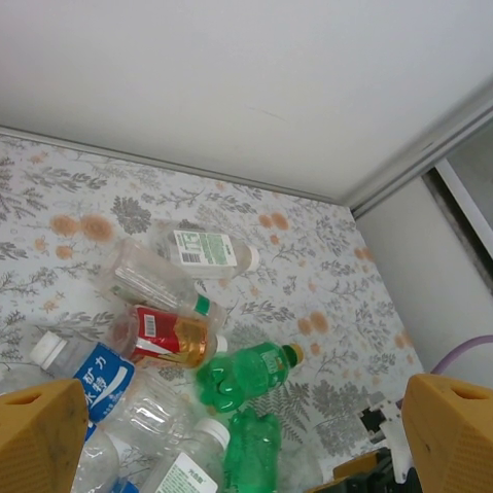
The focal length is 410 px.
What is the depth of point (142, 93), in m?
0.58
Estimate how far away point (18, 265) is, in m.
0.43
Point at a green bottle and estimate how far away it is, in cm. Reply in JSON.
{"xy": [235, 379], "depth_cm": 45.7}
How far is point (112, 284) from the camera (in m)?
0.44
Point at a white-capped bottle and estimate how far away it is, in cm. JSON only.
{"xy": [136, 408], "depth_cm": 37.3}
